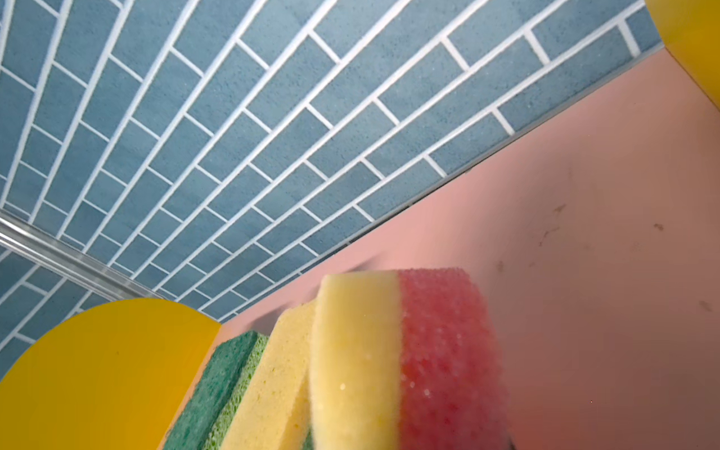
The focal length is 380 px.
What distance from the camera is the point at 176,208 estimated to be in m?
0.603

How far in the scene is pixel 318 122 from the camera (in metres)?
0.426

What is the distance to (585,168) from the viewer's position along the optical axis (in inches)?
6.85

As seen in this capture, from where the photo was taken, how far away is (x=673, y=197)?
0.130m

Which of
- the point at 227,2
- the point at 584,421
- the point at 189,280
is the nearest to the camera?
the point at 584,421

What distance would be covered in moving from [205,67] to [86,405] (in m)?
0.310

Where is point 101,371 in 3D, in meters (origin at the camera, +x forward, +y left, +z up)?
(0.407, 0.232, -0.124)

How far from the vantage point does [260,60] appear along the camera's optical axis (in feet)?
1.287

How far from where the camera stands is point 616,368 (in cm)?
11.6

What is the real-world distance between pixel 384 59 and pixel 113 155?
1.298 feet

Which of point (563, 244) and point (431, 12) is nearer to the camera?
point (563, 244)

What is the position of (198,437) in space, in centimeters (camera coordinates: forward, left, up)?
(30.0, 10.9, -13.9)

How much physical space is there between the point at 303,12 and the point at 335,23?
0.097 ft

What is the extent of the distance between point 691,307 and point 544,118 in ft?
0.928

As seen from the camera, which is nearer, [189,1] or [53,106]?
[189,1]

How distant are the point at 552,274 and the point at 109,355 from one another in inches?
16.45

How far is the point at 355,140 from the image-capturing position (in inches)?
16.97

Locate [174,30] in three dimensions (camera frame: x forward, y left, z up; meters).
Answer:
(0.395, 0.175, 0.178)

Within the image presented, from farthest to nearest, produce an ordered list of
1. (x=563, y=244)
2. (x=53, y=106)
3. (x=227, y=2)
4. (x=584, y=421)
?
(x=53, y=106) → (x=227, y=2) → (x=563, y=244) → (x=584, y=421)

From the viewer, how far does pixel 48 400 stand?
37.9cm

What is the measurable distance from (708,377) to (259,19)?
39.4 centimetres

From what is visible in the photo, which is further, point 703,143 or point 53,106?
point 53,106

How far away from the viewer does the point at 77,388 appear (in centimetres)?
39.3
